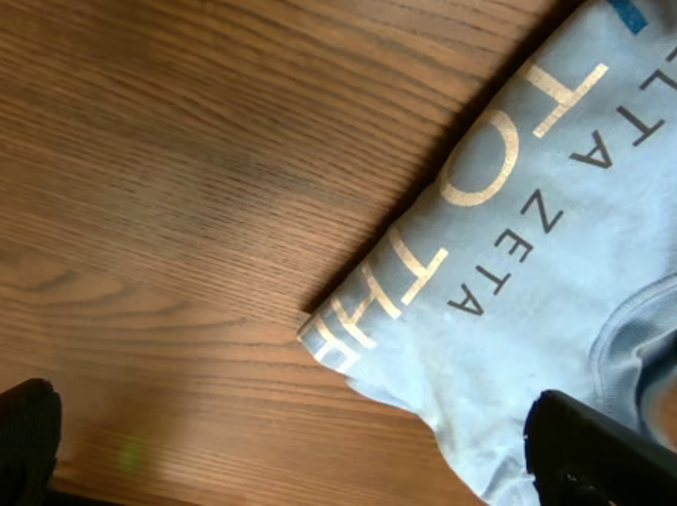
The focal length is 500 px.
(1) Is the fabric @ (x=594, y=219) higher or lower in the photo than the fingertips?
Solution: higher
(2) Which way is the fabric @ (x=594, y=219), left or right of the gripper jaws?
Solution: right
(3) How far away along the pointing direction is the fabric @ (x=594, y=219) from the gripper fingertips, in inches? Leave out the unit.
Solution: 3.9
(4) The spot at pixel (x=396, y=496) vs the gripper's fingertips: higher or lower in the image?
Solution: lower
